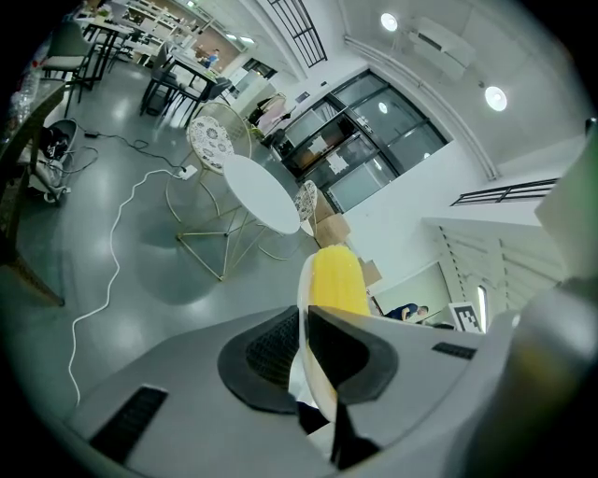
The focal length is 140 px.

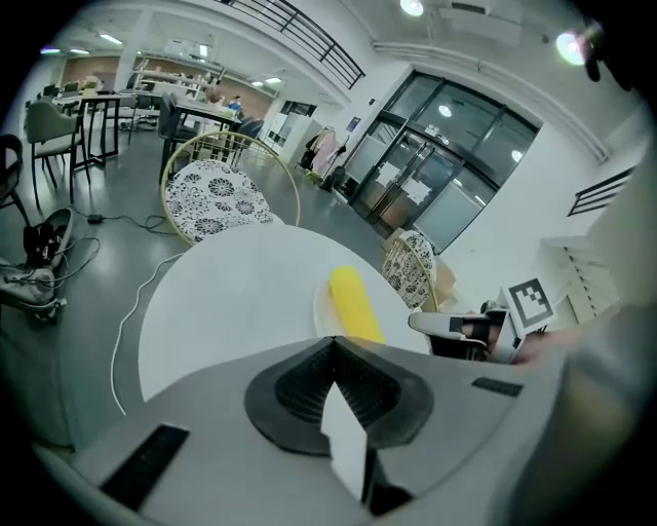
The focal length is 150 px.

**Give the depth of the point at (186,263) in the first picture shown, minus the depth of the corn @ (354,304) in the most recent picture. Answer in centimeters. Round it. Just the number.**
51

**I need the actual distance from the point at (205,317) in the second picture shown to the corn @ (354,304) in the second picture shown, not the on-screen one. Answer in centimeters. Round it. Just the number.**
19

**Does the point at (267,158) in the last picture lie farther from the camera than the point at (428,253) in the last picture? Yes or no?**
Yes.

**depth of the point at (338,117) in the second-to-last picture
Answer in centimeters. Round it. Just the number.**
342

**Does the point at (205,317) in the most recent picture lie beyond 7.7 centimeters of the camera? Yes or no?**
Yes.

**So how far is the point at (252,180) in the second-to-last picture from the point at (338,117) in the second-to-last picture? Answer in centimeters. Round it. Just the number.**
461

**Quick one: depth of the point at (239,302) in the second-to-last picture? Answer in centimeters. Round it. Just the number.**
91

